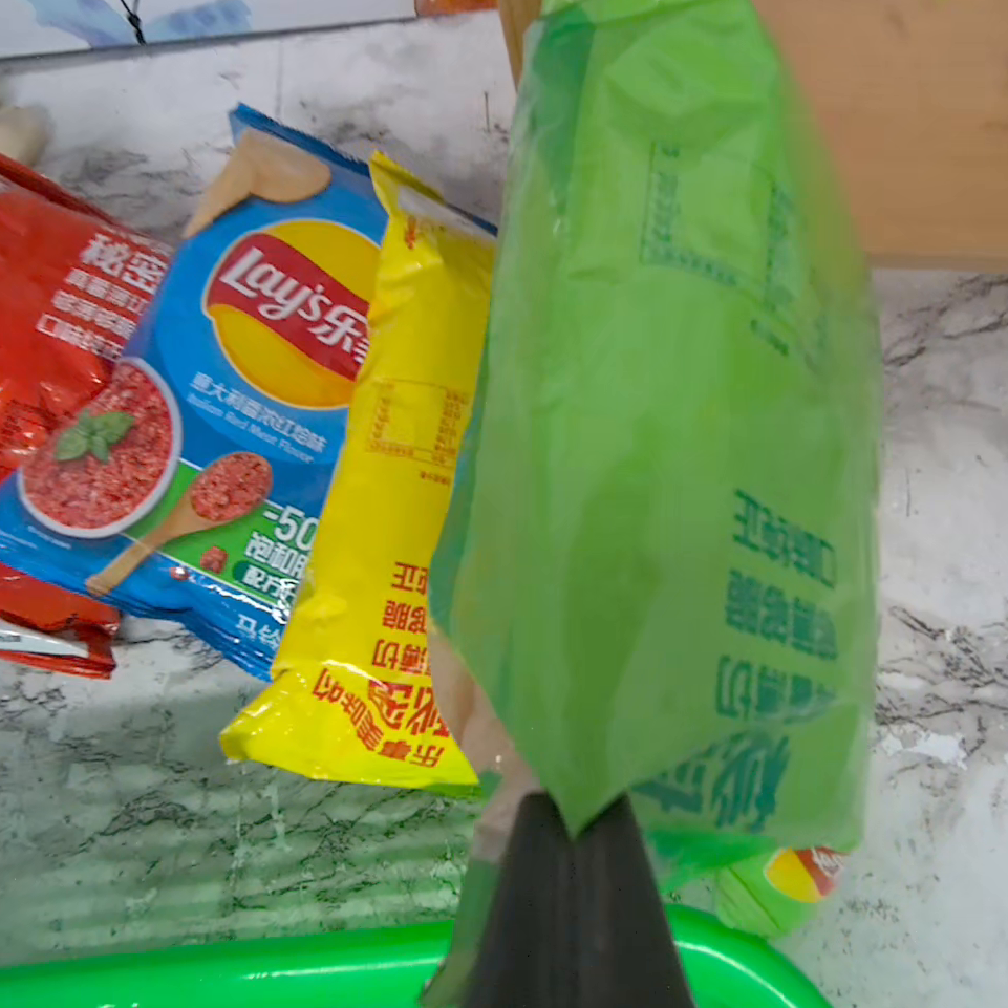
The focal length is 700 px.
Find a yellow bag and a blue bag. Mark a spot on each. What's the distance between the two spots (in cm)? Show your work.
Yellow bag: pixel (342, 719), depth ≈ 22.3 cm
Blue bag: pixel (167, 505), depth ≈ 25.9 cm
Offset across the image ≈ 9.6 cm
Depth offset = 25.9 − 22.3 = 3.6 cm
Straight-line distance = √(offset across the image² + depth offset²) = √(9.6² + 3.6²) = 10.3 cm
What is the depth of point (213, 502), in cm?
26.1
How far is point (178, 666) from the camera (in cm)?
32.2
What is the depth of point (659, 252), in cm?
10.6
